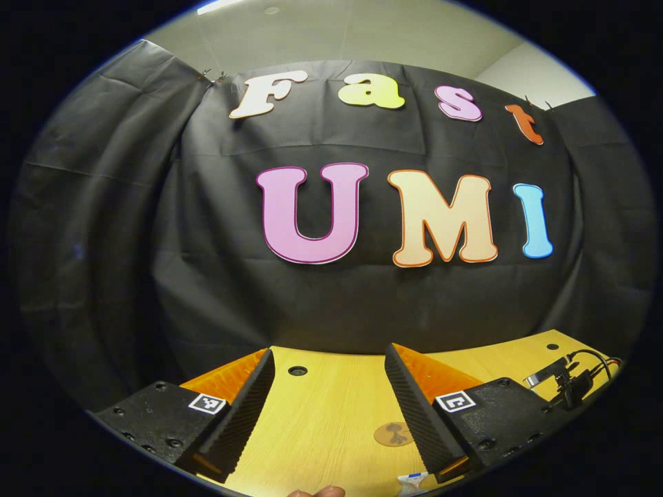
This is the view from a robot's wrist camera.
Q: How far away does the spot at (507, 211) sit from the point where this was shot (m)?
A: 0.514 metres
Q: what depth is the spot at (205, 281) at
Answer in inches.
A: 23.7 inches
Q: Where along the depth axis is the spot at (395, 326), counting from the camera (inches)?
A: 22.9 inches
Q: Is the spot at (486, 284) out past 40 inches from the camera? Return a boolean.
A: False
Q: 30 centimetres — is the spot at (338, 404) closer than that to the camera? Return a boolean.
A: False
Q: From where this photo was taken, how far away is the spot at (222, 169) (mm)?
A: 591 millimetres
